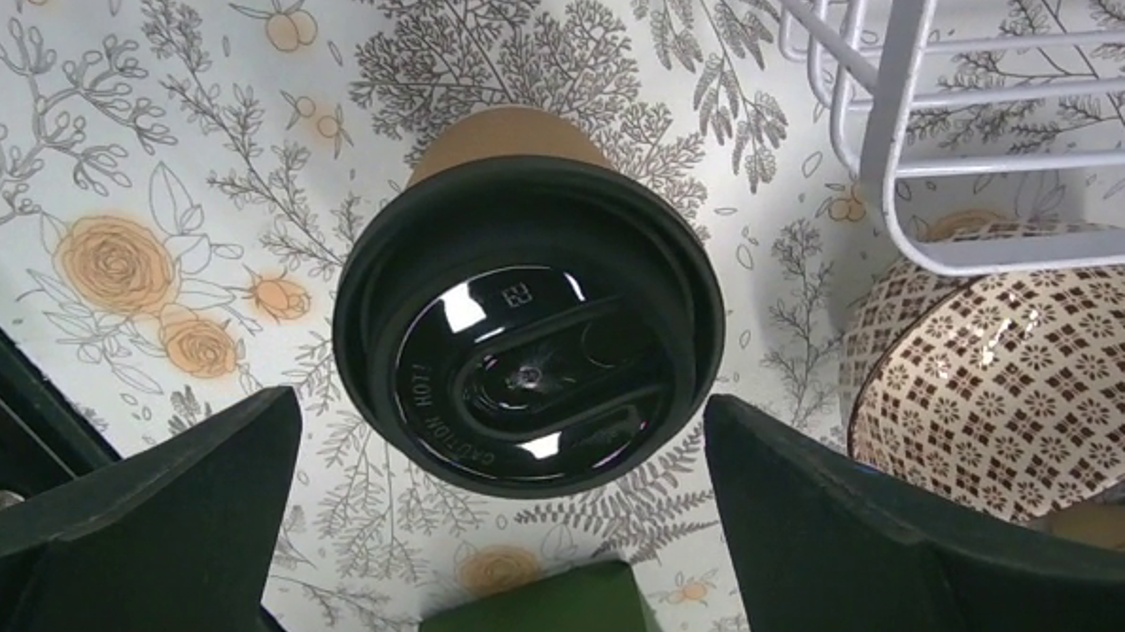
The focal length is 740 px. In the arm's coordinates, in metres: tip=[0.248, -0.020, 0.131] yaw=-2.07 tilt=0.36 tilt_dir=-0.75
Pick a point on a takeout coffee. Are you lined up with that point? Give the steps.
Takeout coffee: pixel (530, 335)
Where the gripper would land: (494, 377)
Error right in the image ≈ 0.007 m
Error up in the image ≈ 0.012 m
Image right, in the arm's axes = (cos(yaw), sin(yaw)) = (cos(-2.07), sin(-2.07)) = (-0.479, -0.878)
Image up, in the arm's axes = (-sin(yaw), cos(yaw)) = (0.878, -0.479)
Move = error right × image right + error up × image up = 0.007 × (-0.479, -0.878) + 0.012 × (0.878, -0.479) = (0.007, -0.012) m
Goal = tip + move = (0.248, -0.020) + (0.007, -0.012) = (0.255, -0.032) m
Distance to move = √(0.007² + (-0.012)²) = 0.014 m
Lined up (within 0.02 m)? 0.014 < 0.02, so yes
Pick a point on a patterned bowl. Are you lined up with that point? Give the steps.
Patterned bowl: pixel (974, 373)
Where the gripper would land: (494, 377)
Error right in the image ≈ 0.191 m
Error up in the image ≈ -0.068 m
Image right, in the arm's axes = (cos(yaw), sin(yaw)) = (cos(-2.07), sin(-2.07)) = (-0.479, -0.878)
Image up, in the arm's axes = (-sin(yaw), cos(yaw)) = (0.878, -0.479)
Move = error right × image right + error up × image up = 0.191 × (-0.479, -0.878) + (-0.068) × (0.878, -0.479) = (-0.151, -0.135) m
Goal = tip + move = (0.248, -0.020) + (-0.151, -0.135) = (0.097, -0.155) m
Distance to move = √((-0.151)² + (-0.135)²) = 0.203 m
Lined up (within 0.02 m)? 0.203 ≥ 0.02, so no
